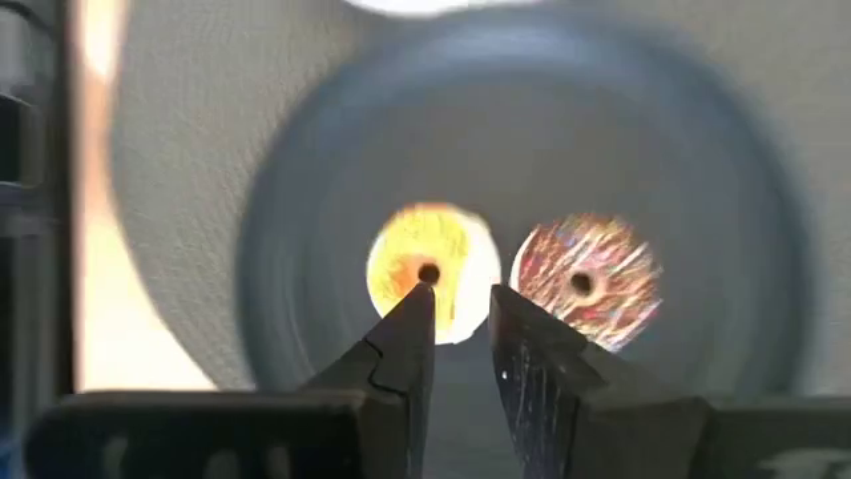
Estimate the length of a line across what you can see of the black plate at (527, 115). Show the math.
Actual size: about 20.8 cm
Edge pixels: (251, 198), (793, 202)
Apparent size = sqrt((793 - 251)^2 + (202 - 198)^2) = 542 px
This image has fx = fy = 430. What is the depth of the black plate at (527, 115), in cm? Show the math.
Depth = focal length * actual size / apparent size = 430 * 20.8 / 542 = 16.5 cm
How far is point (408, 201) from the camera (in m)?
0.174
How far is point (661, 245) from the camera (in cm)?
15.6
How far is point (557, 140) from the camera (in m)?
0.166
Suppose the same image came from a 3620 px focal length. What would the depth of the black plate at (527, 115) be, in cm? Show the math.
Depth = focal length * actual size / apparent size = 3620 * 20.8 / 542 = 138.9 cm
